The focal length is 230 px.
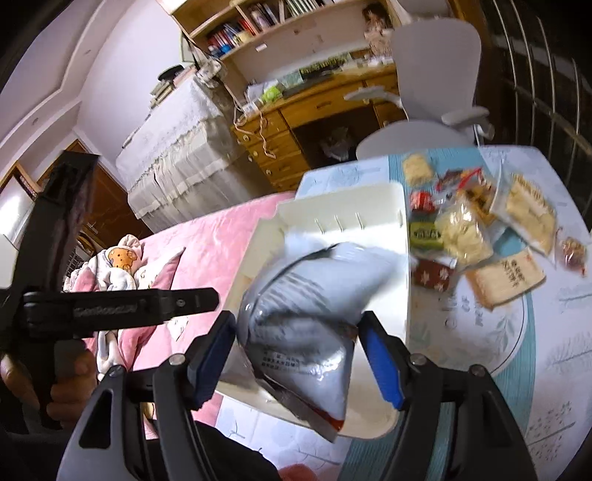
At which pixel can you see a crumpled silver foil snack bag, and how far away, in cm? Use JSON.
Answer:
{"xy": [303, 295], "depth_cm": 8.9}

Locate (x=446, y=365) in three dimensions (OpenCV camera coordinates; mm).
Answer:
(174, 128, 199)

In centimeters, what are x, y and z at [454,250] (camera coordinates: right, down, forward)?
(20.6, -0.6, 24.5)

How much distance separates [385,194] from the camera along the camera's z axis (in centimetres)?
30.8

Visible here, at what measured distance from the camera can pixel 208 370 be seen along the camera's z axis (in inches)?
2.86

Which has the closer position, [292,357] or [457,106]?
[292,357]

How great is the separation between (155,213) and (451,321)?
229.4 centimetres

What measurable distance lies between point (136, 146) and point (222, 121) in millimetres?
990

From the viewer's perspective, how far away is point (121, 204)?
2436 mm

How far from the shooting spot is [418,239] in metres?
0.295

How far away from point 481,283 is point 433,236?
0.101 m

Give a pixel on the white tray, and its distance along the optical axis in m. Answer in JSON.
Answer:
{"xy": [369, 207], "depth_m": 0.338}

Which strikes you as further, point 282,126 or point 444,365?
point 282,126

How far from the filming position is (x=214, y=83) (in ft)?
3.546

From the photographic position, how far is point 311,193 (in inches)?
20.19

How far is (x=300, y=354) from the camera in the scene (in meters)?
0.093

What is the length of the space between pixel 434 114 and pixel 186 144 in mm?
1459

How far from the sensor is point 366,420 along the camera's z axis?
7.73 inches

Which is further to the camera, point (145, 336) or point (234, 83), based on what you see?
point (234, 83)
